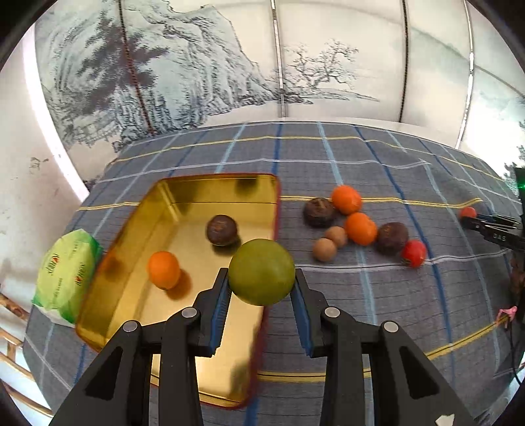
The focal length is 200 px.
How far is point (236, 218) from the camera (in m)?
0.263
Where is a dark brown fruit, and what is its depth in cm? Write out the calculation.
Pixel: (221, 229)
Endpoints: (219, 214), (224, 247)
Size in pixels = √((224 − 219)² + (247 − 214)²) = 33 px
Physical size ≈ 3.8 cm
Distance = focal length × physical size ÷ size in pixels = 200 × 3.8 ÷ 33 = 23.0 cm
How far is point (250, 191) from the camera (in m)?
0.261
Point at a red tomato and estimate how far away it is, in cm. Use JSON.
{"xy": [413, 252], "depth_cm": 16.9}
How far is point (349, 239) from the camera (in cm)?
22.0
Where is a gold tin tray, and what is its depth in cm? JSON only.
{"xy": [138, 295], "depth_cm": 19.1}
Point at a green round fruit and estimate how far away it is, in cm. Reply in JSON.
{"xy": [262, 271], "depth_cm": 9.3}
